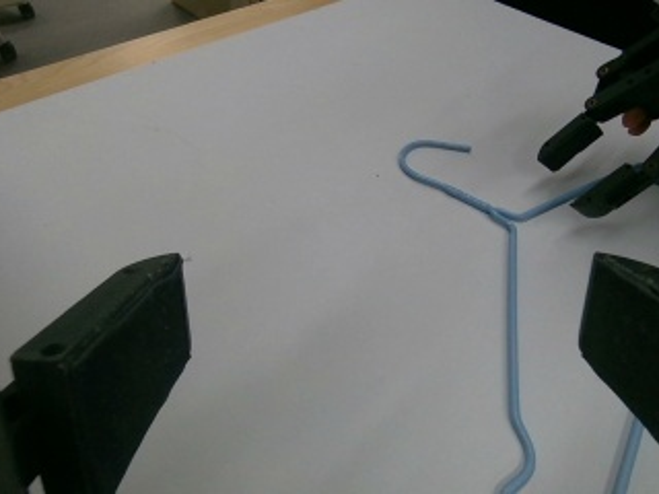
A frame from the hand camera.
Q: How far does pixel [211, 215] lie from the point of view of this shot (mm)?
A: 282 mm
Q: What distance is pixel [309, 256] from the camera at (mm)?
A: 264 mm
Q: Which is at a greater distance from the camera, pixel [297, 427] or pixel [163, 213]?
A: pixel [163, 213]
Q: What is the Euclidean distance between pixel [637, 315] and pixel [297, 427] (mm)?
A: 155 mm
